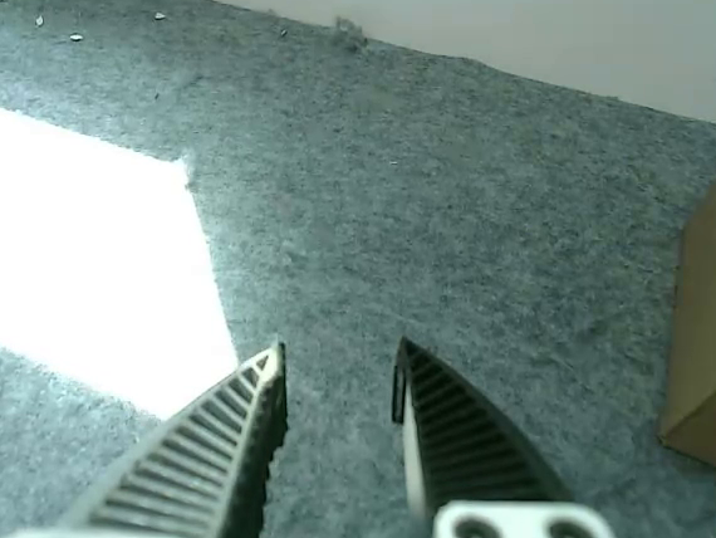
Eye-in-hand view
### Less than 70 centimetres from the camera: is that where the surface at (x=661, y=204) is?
yes

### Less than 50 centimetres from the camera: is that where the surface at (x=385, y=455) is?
yes

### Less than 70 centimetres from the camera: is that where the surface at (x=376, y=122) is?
yes

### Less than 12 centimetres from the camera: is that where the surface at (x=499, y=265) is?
no

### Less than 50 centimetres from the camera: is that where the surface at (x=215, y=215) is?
yes

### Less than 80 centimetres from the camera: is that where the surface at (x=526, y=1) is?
yes

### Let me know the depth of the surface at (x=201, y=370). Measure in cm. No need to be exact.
22 centimetres

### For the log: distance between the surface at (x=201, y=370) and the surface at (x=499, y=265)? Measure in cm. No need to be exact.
14 centimetres

